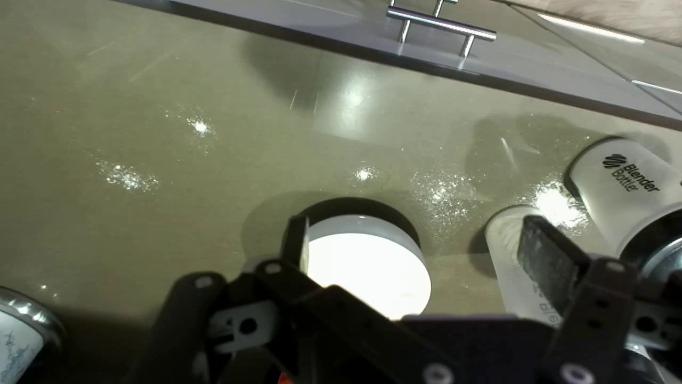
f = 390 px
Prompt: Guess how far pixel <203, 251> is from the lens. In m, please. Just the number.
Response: 0.492

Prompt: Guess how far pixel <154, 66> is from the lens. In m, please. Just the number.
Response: 0.358

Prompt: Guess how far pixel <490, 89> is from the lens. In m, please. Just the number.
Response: 0.357

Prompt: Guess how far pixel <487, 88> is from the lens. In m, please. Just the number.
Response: 0.357

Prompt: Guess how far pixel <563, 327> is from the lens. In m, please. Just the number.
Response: 0.084

